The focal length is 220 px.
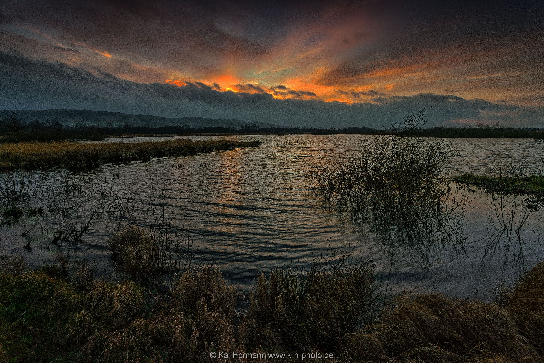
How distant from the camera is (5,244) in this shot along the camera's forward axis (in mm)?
7770

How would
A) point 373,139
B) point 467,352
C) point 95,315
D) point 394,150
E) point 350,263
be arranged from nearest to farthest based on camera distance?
point 467,352
point 95,315
point 350,263
point 394,150
point 373,139

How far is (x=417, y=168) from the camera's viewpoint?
1023 cm

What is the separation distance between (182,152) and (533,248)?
43.7 meters

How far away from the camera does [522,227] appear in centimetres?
943

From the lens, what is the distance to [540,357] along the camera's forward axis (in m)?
2.63

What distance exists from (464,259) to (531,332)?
483 centimetres

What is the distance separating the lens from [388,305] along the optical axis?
14.5 ft

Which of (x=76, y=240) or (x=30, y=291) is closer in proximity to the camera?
(x=30, y=291)

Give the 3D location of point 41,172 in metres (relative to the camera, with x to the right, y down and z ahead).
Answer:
(-18.87, -0.71, 17.92)

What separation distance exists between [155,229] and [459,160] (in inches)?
1610

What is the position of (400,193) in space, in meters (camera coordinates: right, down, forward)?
(5.73, 0.52, 9.74)

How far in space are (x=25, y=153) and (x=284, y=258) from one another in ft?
116

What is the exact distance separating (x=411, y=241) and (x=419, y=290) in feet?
11.1

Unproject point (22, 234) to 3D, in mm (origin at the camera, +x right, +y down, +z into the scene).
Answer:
(-9560, 2029, 8391)

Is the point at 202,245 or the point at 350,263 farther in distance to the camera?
the point at 202,245

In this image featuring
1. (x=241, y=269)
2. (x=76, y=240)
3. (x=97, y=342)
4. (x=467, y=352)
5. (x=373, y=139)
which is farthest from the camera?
(x=373, y=139)

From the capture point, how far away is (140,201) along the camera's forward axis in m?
13.4

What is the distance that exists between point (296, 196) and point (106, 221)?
1082 cm

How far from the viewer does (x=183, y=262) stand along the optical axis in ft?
23.1

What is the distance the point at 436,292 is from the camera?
5.50m

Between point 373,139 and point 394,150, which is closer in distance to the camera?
point 394,150

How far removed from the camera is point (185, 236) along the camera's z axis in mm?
9031
